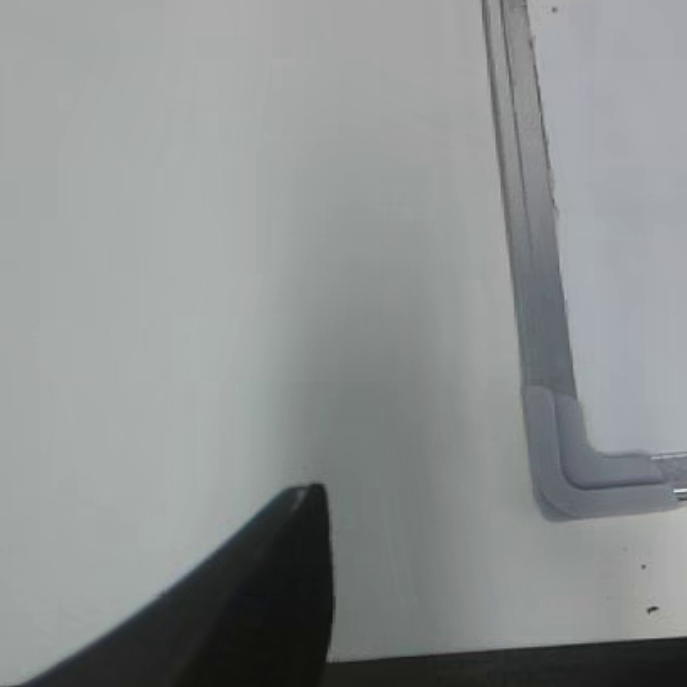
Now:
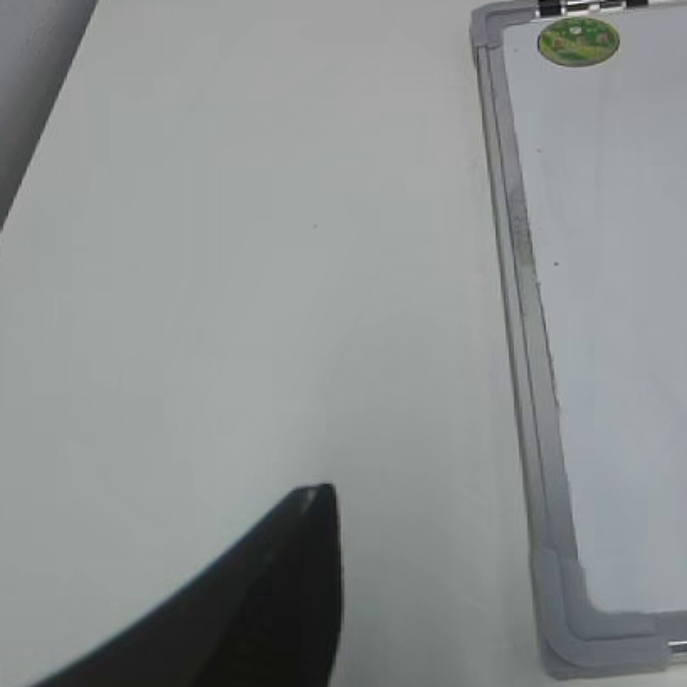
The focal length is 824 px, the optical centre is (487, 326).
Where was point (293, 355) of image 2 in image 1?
[230, 140]
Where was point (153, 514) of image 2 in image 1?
[89, 343]
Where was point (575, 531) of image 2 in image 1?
[573, 361]
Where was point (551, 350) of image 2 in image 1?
[548, 133]
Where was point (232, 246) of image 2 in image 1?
out of view
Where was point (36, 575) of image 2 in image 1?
out of view
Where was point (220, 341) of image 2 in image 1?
[139, 122]
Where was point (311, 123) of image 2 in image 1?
out of view
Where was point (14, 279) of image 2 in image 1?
out of view
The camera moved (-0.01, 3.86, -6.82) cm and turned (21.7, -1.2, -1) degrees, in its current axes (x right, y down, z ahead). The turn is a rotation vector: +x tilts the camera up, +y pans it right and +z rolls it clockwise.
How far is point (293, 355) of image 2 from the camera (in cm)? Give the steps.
Match in image 1: (230, 140)
Lens distortion: small
Without the rotation = (230, 140) rotated by (-21.7, 1.2, 1) degrees = (253, 452)
Disparity in y = 452 - 355 = 97 px
Pixels from centre = 452 - 326 = 126 px
Depth = (focal length * move down - pixels from centre * move ahead) / disparity = (824 * 3.86 - 126 * (-6.82)) / 97 = (3180.64 - (-859.32)) / 97 = 4039.96 / 97 = 41.6 cm
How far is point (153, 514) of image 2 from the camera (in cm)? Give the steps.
Match in image 1: (89, 343)
Lens distortion: small
Without the rotation = (89, 343) rotated by (-21.7, 1.2, 1) degrees = (75, 664)
Disparity in y = 664 - 514 = 150 px
Pixels from centre = 664 - 326 = 338 px
Depth = (focal length * move down - pixels from centre * move ahead) / disparity = (824 * 3.86 - 338 * (-6.82)) / 150 = (3180.64 - (-2305.16)) / 150 = 5485.8 / 150 = 36.6 cm
